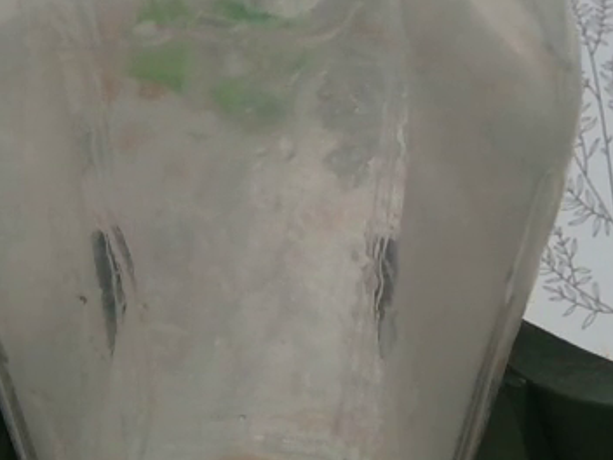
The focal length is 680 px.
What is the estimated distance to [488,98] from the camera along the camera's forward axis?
0.335m

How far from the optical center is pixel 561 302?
1.086 ft

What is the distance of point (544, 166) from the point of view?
1.095 ft

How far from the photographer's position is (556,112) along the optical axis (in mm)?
333

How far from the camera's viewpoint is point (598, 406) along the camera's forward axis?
6.4 cm

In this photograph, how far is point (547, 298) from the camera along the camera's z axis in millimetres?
333

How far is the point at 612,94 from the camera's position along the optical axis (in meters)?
0.328

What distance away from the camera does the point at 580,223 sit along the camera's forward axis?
0.330m
